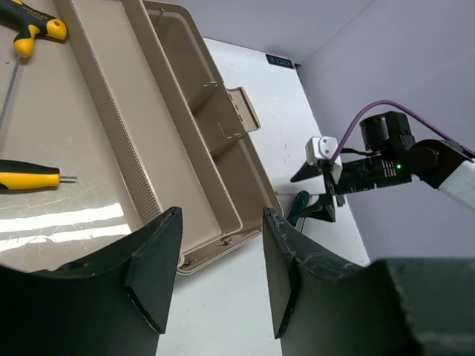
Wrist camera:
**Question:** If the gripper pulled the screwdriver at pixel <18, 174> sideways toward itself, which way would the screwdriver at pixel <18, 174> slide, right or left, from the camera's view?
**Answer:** right

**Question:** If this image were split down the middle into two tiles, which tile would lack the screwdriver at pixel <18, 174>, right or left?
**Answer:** right

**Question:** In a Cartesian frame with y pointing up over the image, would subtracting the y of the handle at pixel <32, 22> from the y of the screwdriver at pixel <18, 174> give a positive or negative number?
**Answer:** negative

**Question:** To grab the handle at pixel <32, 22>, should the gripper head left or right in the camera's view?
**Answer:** left

